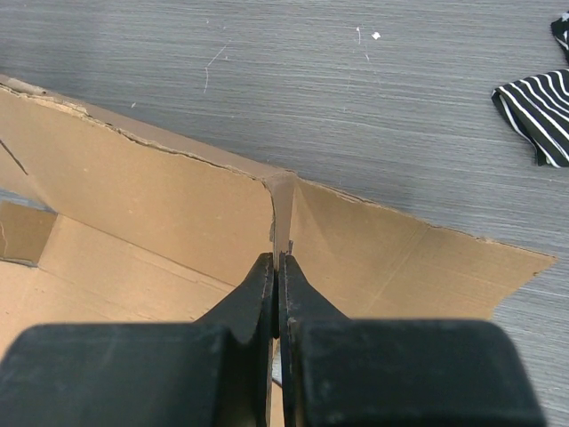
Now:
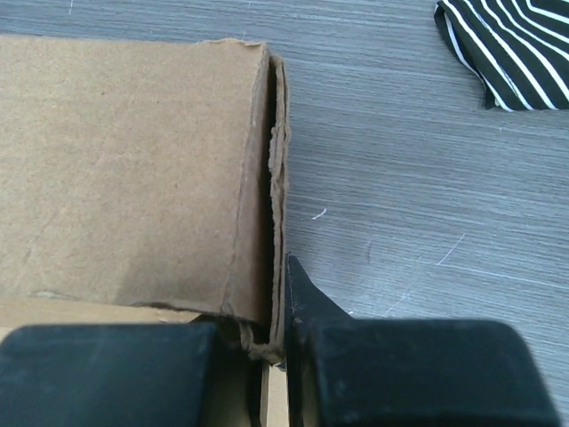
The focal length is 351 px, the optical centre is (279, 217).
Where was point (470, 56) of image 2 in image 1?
[525, 127]
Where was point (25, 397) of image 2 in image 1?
on the gripper
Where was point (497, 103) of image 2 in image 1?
[548, 162]
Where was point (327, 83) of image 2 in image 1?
[411, 146]
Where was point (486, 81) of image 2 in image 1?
[539, 145]
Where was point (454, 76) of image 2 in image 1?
[511, 141]
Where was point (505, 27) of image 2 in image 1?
[550, 107]
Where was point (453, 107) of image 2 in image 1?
[512, 164]
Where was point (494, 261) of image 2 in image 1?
[556, 284]
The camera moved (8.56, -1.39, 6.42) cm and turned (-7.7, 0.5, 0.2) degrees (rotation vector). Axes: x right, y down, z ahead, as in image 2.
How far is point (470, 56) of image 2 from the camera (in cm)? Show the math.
Same point in image 1: (525, 127)
Lens distortion: small
Corrected for the turn = (525, 127) rotated by (7.7, -0.5, -0.2) degrees = (531, 74)
Parallax in x = 531 - 470 = 61 px
Pixels from centre = 531 - 279 = 252 px
Depth = (focal length · move right - pixels from centre · move ahead) / parallax = (351 · 8.56 - 252 · 6.42) / 61 = (3004.56 - 1617.84) / 61 = 1386.72 / 61 = 22.7 cm
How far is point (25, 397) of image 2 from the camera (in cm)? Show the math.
Same point in image 1: it moves with the camera, so can't triangulate
Depth ≈ 3.1 cm
